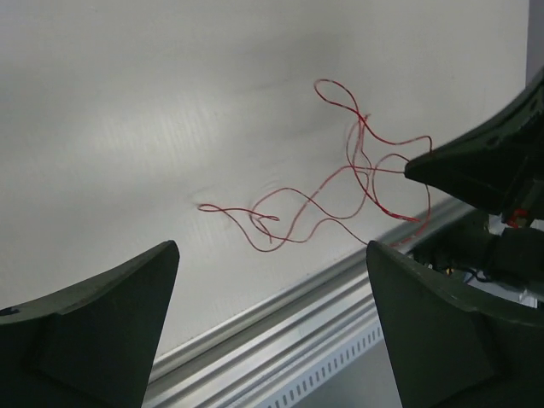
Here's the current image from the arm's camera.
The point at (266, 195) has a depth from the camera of 0.357 m.
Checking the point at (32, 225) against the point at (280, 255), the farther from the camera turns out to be the point at (280, 255).
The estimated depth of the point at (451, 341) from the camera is 0.077 m.
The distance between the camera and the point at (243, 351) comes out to 0.376 m.
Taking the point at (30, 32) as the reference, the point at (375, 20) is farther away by 0.157 m.
